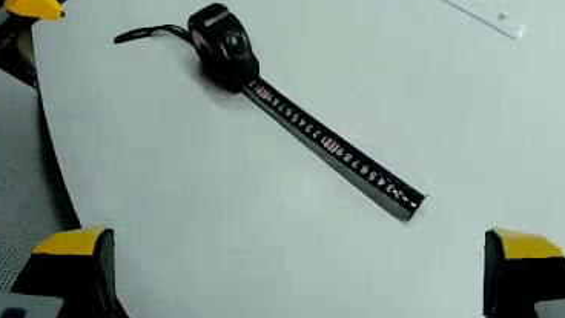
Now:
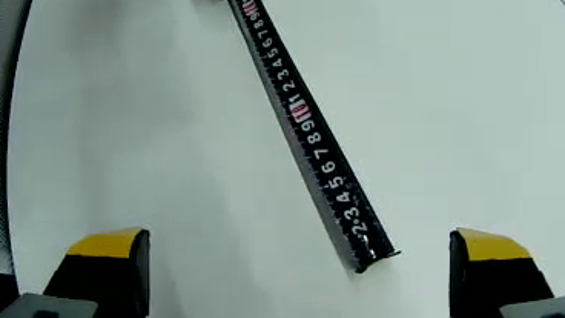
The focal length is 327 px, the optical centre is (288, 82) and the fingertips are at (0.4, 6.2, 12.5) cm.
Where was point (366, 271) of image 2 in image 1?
[413, 216]
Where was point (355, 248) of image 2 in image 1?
[402, 204]
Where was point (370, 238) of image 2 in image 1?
[408, 196]
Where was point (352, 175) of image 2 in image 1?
[381, 167]
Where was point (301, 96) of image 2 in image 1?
[328, 136]
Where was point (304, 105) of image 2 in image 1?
[332, 140]
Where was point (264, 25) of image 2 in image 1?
[280, 101]
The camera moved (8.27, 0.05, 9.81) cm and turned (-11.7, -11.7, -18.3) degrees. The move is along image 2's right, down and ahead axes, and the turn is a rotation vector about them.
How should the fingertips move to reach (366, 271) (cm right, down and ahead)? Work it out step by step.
Same point in image 1: (413, 216)
Lens distortion: noticeable, but triangulation still works here
With the camera's turn undone = (413, 216) rotated by (11.7, 11.7, 18.3) degrees = (442, 195)
Parallax in x = 442 - 366 = 76 px
Pixels from centre = 442 - 288 = 154 px
Depth = (focal length * move right - pixels from centre * move ahead) / parallax = (327 * 8.27 - 154 * 9.81) / 76 = (2704.29 - 1510.74) / 76 = 1193.55 / 76 = 15.7 cm
Right of the camera ≈ 4.3 cm
Down from the camera ≈ 10.5 cm
From the fingertips = (right, down, depth) - fingertips = (4.3, 10.5, 15.7) - (0.4, 6.2, 12.5) = (3.9, 4.3, 3.2) cm
Is that point where the fingertips would close? no
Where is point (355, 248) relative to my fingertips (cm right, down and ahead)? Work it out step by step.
Same point in image 1: (402, 204)
Lens distortion: noticeable, but triangulation still works here
With the camera's turn undone = (402, 204) rotated by (11.7, 11.7, 18.3) degrees = (436, 180)
Parallax in x = 436 - 355 = 81 px
Pixels from centre = 436 - 288 = 148 px
Depth = (focal length * move right - pixels from centre * move ahead) / parallax = (327 * 8.27 - 148 * 9.81) / 81 = (2704.29 - 1451.88) / 81 = 1252.41 / 81 = 15.5 cm
Right of the camera ≈ 3.5 cm
Down from the camera ≈ 8.9 cm
From the fingertips = (right, down, depth) - fingertips = (3.5, 8.9, 15.5) - (0.4, 6.2, 12.5) = (3.1, 2.7, 3.0) cm
Is that point where the fingertips would close? no
